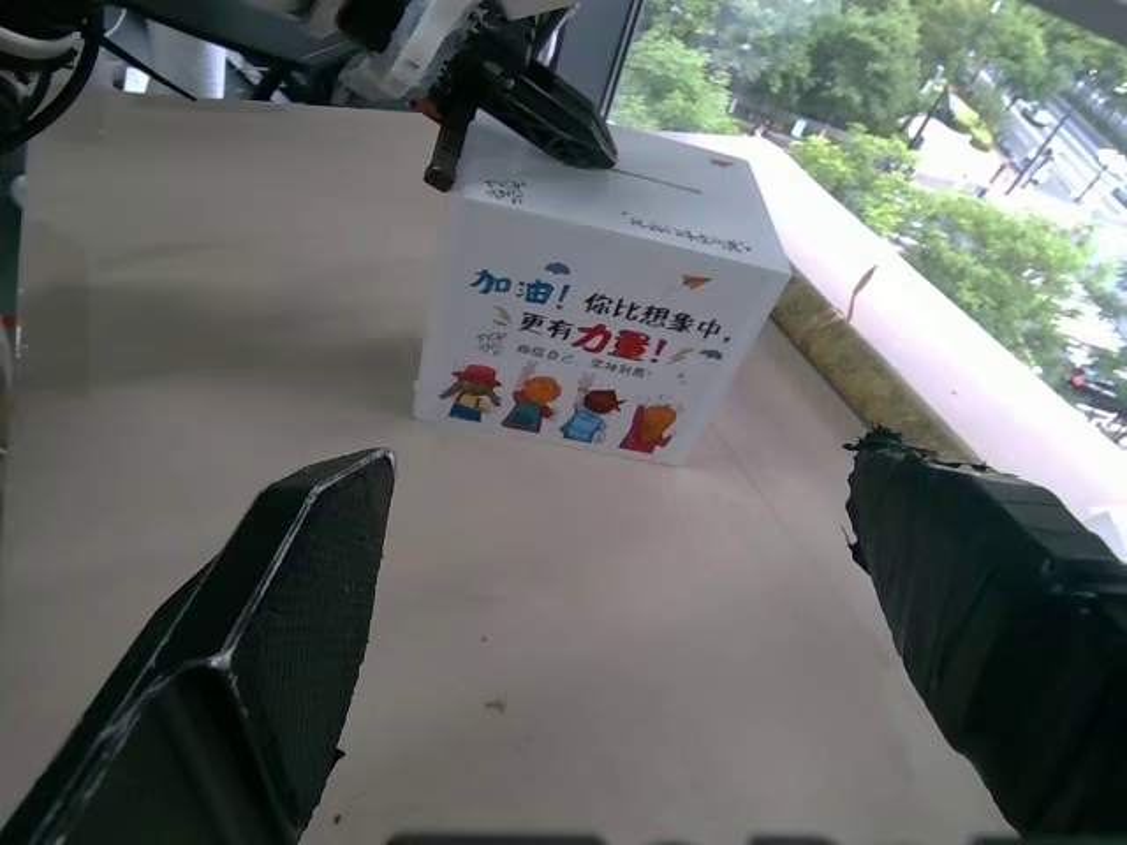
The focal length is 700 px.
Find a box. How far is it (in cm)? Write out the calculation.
Location: (599, 298)
Edge pixels: (436, 257), (766, 318)
Size in the image = sqrt((766 - 436)**2 + (318 - 257)**2) = 336 px
Physical size ~ 17.4 cm
Depth = focal length * physical size / size in the image = 700 * 17.4 / 336 = 36.2 cm
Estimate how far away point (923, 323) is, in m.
0.608
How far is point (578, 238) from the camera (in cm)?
34.0
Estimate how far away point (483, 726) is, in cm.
28.1
